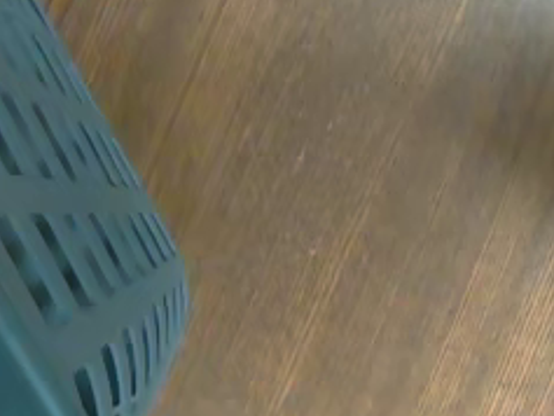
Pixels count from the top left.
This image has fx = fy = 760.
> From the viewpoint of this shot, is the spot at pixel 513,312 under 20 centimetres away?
no
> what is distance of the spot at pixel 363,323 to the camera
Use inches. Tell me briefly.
The spot at pixel 363,323 sits 14.5 inches from the camera.
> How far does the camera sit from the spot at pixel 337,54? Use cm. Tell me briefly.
Looking through the camera, the spot at pixel 337,54 is about 36.6 centimetres away.
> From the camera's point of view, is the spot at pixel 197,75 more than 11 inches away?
yes
